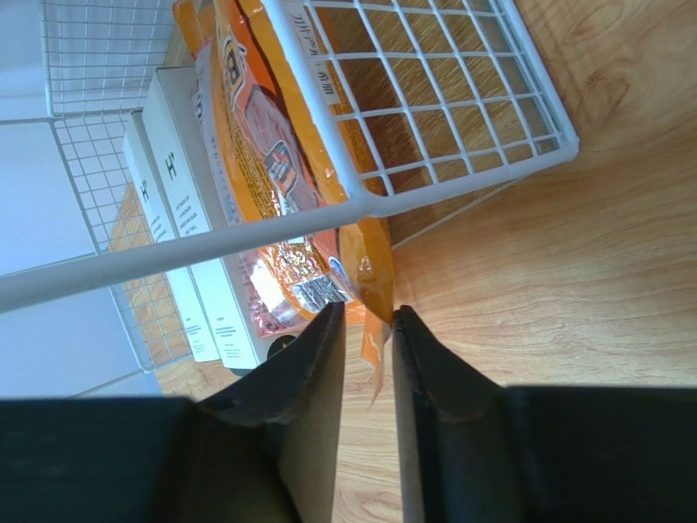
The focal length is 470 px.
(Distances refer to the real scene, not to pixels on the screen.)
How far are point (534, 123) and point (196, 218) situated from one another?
7.55 inches

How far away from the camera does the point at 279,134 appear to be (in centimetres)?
18.0

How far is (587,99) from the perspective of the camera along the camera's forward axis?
4.95 inches

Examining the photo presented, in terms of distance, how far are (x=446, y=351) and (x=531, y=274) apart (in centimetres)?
7.0

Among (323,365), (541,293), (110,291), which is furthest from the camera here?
(110,291)

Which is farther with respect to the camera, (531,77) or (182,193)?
(182,193)

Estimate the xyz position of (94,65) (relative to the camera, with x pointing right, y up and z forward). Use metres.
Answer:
(-0.174, 0.135, 0.325)

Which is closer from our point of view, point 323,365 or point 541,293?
point 323,365

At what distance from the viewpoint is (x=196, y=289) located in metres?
0.293

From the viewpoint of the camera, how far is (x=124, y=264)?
0.063 m

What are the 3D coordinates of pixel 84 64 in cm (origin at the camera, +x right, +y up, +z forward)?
(-17.9, 13.4, 32.2)

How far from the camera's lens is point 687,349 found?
4.83 inches

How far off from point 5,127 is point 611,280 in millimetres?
432

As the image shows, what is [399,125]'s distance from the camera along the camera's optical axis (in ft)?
0.611

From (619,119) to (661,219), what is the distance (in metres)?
0.029

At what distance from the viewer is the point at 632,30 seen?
11.3 centimetres

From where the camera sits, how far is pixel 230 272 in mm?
250

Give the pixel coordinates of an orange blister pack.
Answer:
(268,164)
